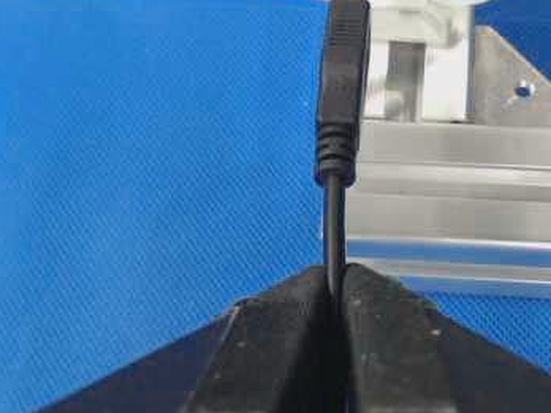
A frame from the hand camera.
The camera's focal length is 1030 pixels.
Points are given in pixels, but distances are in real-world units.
1. What's the spatial distance between point (409, 162) and point (7, 141)?
My estimate is 11.0 cm.
2. What's the spatial distance between point (295, 76) and point (198, 244)?
My estimate is 5.4 cm.
3. What's the spatial distance between point (227, 257) and point (157, 193)?
My estimate is 2.6 cm.
4. Let me know the depth of point (227, 257).
Approximately 25.0 cm.
5. Point (295, 76) and point (409, 162): which is further from the camera?
Point (295, 76) is further.
